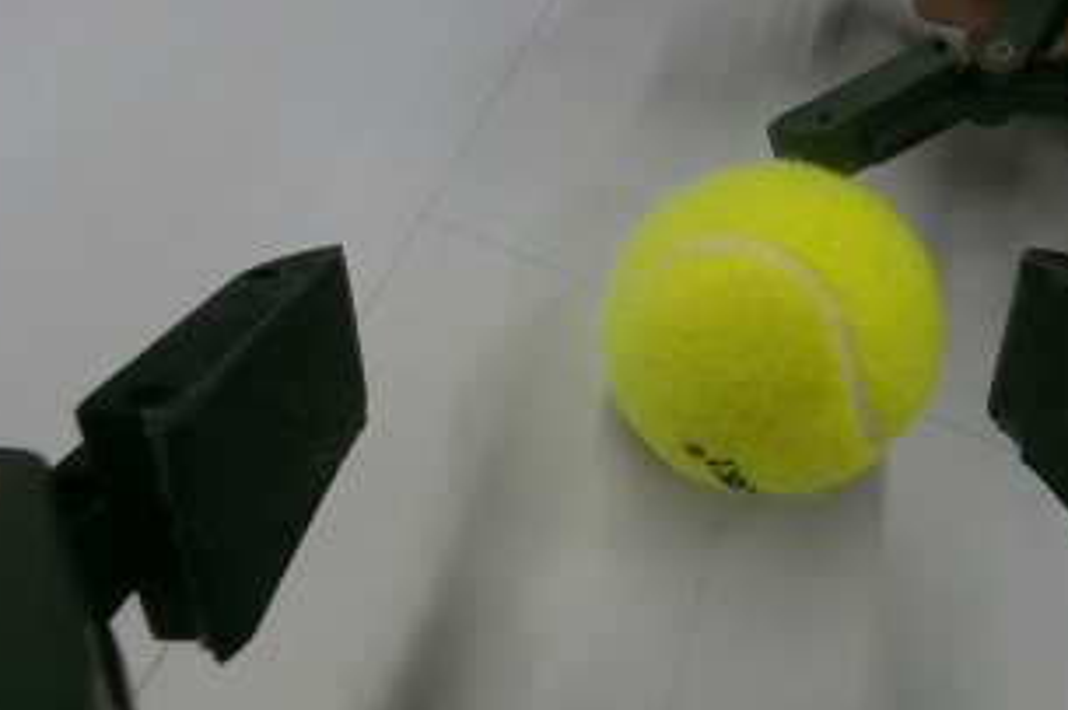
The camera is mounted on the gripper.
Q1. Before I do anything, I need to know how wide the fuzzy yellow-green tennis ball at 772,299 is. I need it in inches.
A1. About 2.4 in.

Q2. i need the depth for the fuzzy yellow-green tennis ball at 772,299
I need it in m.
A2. The fuzzy yellow-green tennis ball at 772,299 sits about 0.125 m away.

